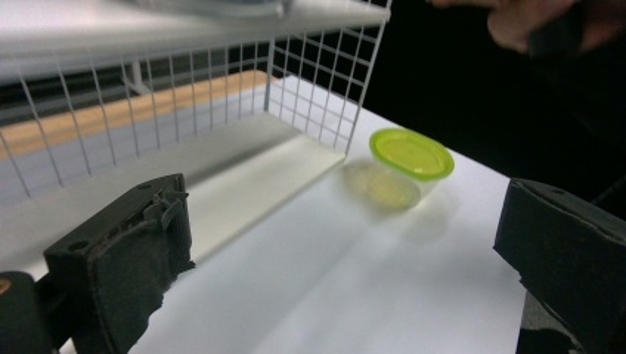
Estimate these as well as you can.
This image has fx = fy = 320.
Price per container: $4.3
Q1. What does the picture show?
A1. Two dark gripper fingers reach over a white tabletop with a small green-lidded container beside a white wire-sided rack.

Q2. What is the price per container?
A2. The price is $4.3 per container.

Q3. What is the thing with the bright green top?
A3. A small lidded plastic container

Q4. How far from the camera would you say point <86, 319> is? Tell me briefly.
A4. Point <86, 319> lies at roughly 56 mm from the camera.

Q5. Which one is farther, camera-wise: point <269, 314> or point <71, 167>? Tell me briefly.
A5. Of the pair point <269, 314> and point <71, 167>, the one farther out is point <71, 167>.

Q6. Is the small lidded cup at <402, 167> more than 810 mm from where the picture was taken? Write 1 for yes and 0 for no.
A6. 0

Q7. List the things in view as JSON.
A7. ["lidded container", "white wire-sided rack", "white tabletop", "gripper fingers"]

